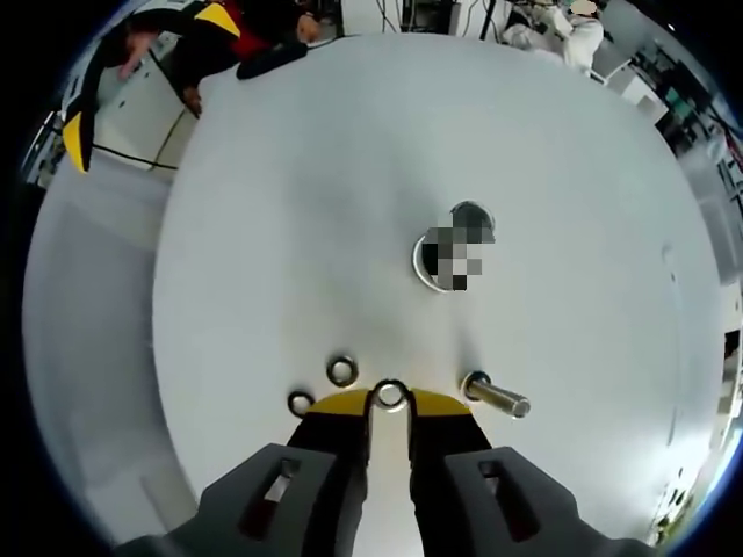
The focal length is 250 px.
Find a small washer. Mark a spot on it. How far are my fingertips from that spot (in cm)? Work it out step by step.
Where the fingertips would meet: pixel (387, 396), depth ~ 12.5 cm
Small washer: pixel (341, 370), depth ~ 13.6 cm
Ahead = object depth - fingertip depth = 13.6 - 12.5 = 1.1 cm
Right of the fingertips ~ -2.6 cm
Down from the fingertips ~ -1.1 cm
Distance = sqrt(ahead**2 + right**2 + down**2) = sqrt(1.1**2 + (-2.6)**2 + (-1.1)**2) = 3.0 cm
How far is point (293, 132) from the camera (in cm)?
18.3
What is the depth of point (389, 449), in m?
0.124
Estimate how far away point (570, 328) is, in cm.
13.8
